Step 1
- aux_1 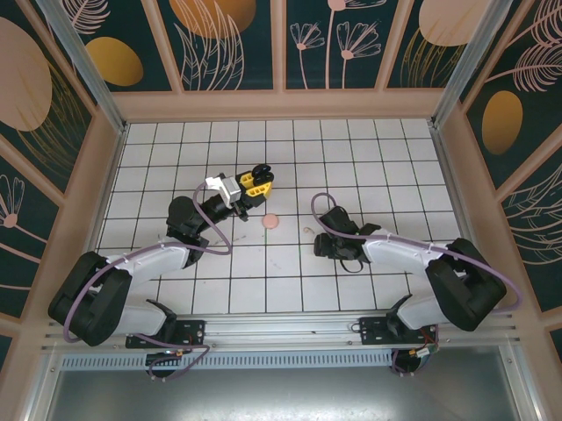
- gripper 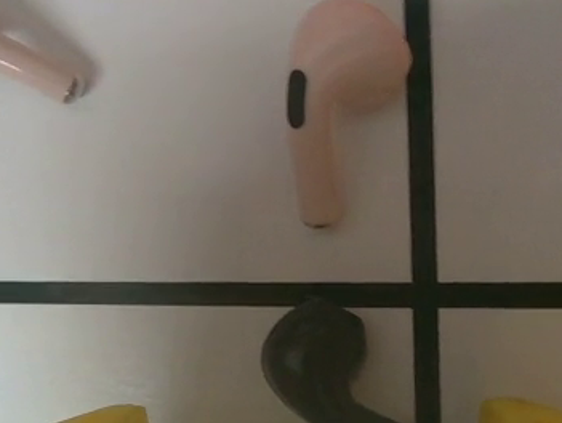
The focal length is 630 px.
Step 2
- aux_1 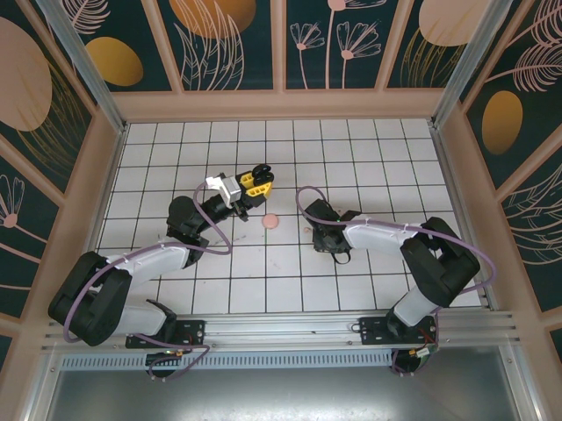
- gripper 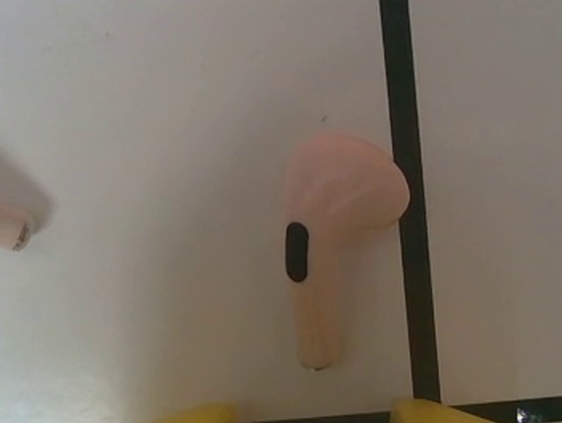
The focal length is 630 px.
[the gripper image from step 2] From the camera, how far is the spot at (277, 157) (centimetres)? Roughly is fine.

~9 centimetres.

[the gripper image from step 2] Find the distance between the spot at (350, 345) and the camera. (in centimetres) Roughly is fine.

~9 centimetres.

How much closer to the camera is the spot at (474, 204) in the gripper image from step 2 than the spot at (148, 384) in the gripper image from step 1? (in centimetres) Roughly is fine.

2 centimetres.

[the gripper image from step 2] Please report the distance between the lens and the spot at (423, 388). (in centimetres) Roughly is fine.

~9 centimetres.

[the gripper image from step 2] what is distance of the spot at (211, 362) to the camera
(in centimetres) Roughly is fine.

~9 centimetres.

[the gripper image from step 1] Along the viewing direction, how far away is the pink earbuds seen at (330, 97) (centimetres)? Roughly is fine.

~9 centimetres.

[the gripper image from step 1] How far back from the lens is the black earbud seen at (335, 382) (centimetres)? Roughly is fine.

~9 centimetres.

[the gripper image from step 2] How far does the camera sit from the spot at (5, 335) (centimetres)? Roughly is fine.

~10 centimetres.

